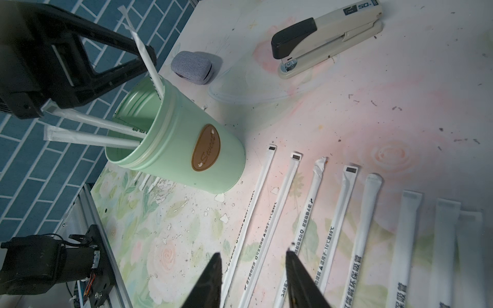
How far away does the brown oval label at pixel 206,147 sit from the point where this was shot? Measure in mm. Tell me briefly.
Measured from the camera, the brown oval label at pixel 206,147 is 217 mm away.
